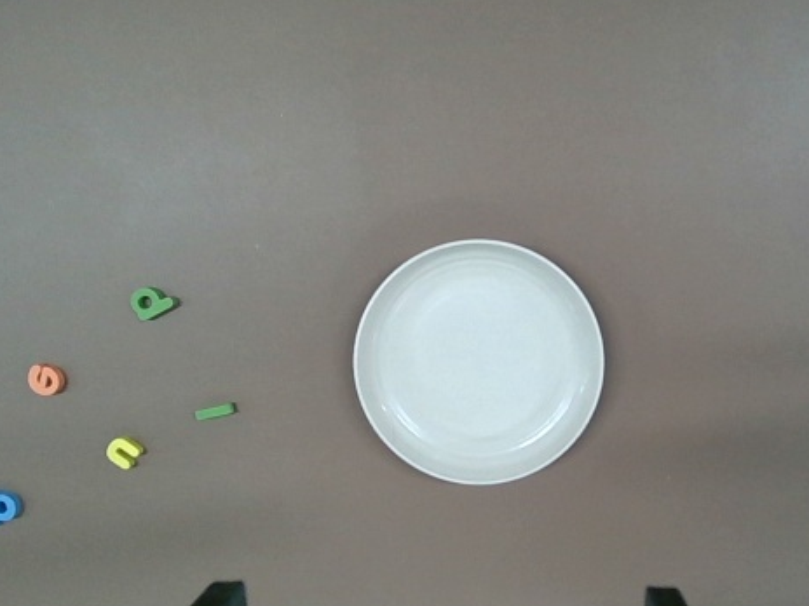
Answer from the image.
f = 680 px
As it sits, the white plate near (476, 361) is 1.8 centimeters tall.
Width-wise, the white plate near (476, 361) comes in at 19.7 centimeters.
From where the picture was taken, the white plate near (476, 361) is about 55.4 centimeters away.
